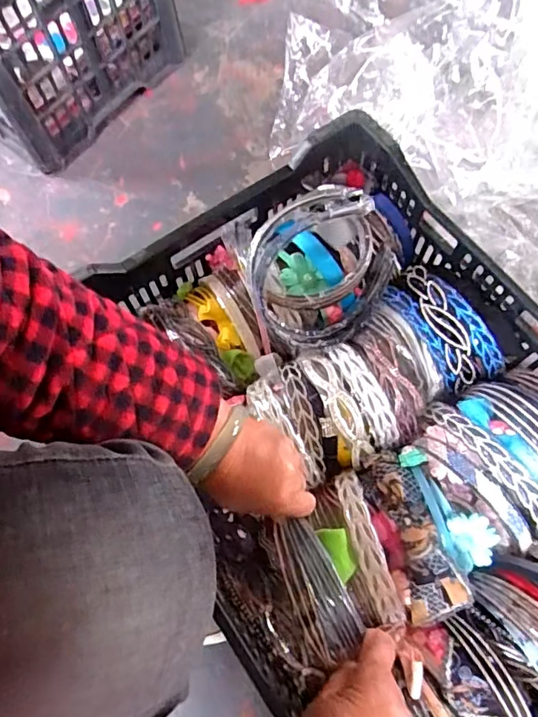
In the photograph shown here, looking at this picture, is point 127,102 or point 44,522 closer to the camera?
point 44,522

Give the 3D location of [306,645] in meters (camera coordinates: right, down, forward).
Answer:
(0.033, 0.251, 0.459)

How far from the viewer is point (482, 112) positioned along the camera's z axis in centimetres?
69.9

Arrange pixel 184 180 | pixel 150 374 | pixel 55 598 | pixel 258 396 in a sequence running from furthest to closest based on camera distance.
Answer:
pixel 184 180
pixel 258 396
pixel 150 374
pixel 55 598

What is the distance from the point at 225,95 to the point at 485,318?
0.627 metres

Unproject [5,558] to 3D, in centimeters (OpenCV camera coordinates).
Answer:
(-10.2, 7.8, 20.4)

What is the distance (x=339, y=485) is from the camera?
51.0 cm

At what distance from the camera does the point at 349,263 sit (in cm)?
54.7

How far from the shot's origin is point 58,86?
2.622 ft

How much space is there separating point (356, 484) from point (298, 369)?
0.420 feet

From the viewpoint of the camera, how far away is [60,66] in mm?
770

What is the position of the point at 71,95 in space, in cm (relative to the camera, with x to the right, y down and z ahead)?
(-30.4, -40.6, 80.7)

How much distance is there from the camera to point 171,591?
8.74 inches

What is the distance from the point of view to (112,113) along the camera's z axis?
0.885 meters

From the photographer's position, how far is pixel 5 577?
20.1 centimetres

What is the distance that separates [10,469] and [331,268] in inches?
15.32

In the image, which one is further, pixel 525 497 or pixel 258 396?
pixel 258 396

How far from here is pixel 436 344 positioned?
0.532 m

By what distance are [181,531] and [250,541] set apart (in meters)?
0.285

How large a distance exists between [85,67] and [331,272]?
55.7cm

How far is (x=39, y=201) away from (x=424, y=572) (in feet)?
2.582

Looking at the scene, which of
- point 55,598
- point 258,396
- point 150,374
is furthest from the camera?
point 258,396

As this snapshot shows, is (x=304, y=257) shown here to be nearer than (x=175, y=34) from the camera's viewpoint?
Yes
